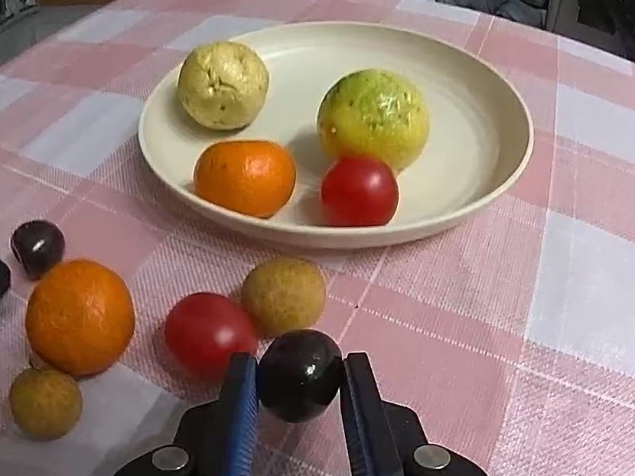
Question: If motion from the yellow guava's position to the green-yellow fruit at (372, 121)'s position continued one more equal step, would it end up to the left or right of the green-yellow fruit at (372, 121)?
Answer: Right

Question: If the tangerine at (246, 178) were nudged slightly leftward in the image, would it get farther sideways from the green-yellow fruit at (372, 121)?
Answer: Yes

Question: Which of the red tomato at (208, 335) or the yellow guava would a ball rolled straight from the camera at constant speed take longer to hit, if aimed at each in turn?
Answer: The yellow guava

